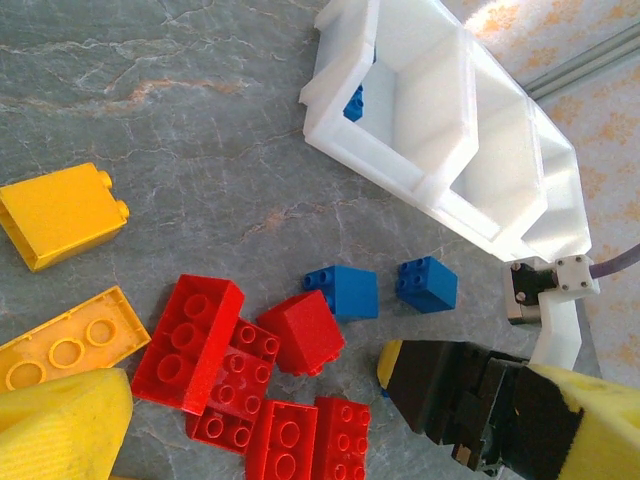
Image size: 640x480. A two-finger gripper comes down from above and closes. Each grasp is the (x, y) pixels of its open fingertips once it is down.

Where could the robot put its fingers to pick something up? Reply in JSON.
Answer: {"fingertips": [[411, 323], [419, 250]]}

